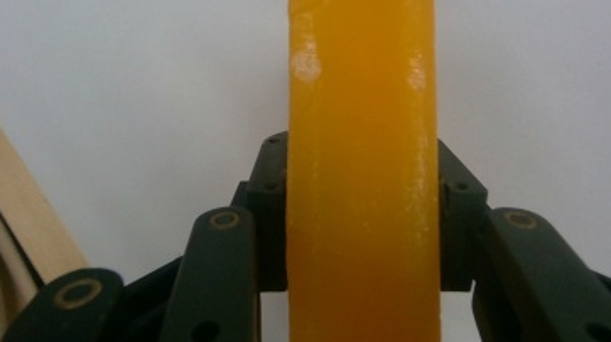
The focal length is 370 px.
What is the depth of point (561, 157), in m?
0.156
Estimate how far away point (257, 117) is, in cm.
16.5
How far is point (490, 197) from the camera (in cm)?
15.5
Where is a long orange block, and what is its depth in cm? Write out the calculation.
Pixel: (362, 181)
Edge pixels: (289, 139), (434, 139)
Apparent size = 434 − 289 = 145 px
Real size ≈ 3.0 cm
Distance = focal length × real size / apparent size = 370 × 3.0 / 145 = 7.7 cm
